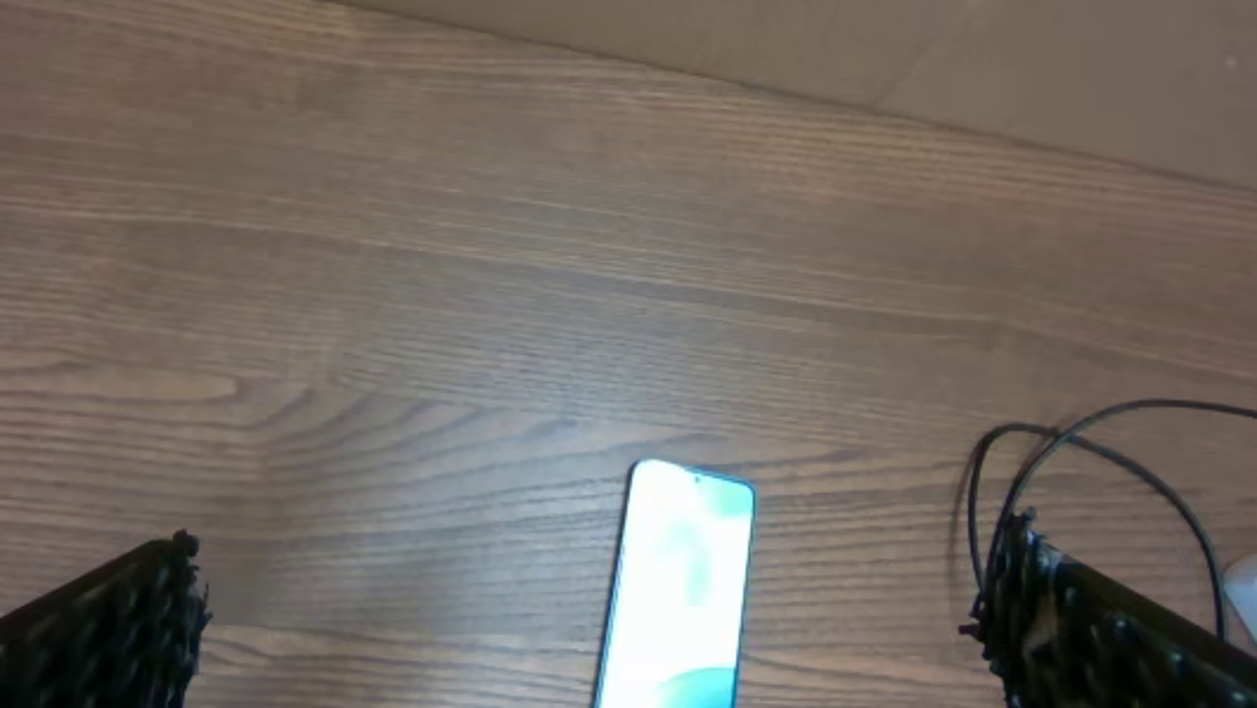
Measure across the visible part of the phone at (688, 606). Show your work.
Real size ≈ 7.4 cm
Opposite edges: (612, 597), (741, 613)
Apparent size = √((741 − 612)² + (613 − 597)²) = 130 px
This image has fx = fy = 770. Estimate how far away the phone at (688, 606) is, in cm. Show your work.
Depth = focal length × real size ÷ apparent size = 770 × 7.4 ÷ 130 = 43.8 cm
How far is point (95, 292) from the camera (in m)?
0.412
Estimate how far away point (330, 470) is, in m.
0.410
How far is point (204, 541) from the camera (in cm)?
38.5
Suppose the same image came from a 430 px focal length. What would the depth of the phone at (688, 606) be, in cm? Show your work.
Depth = focal length × real size ÷ apparent size = 430 × 7.4 ÷ 130 = 24.5 cm
